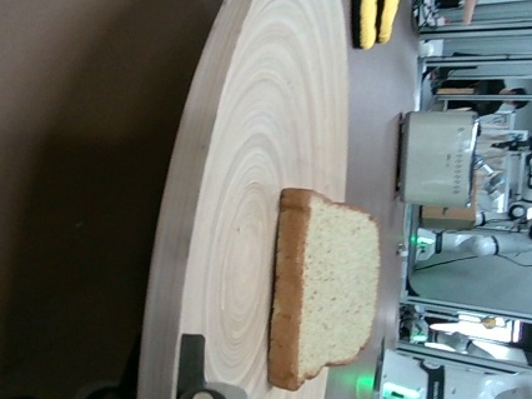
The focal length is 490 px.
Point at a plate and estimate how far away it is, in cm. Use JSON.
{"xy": [257, 150], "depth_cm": 23.3}
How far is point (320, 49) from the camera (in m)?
0.268
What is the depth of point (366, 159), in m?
0.752
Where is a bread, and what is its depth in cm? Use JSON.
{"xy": [326, 293], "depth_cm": 29.9}
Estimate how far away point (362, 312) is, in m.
0.348
